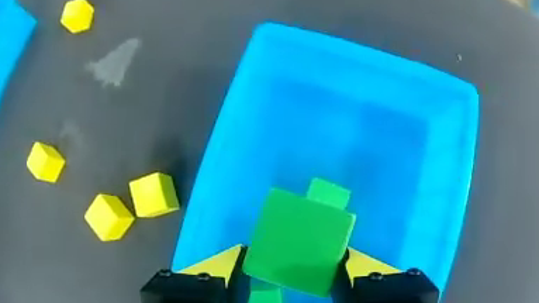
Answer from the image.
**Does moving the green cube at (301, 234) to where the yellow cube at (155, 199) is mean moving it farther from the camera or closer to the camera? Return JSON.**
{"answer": "farther"}

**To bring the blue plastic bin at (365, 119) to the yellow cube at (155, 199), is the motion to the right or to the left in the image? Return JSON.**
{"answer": "left"}

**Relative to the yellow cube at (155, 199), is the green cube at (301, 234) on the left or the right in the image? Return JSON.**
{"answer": "right"}

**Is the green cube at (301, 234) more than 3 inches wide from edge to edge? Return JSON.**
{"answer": false}

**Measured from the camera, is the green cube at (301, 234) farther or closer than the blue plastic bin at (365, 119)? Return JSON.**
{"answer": "closer"}

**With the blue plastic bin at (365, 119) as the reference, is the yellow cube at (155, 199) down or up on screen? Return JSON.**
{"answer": "down"}

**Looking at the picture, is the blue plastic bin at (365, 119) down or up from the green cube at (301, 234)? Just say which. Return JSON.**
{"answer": "up"}

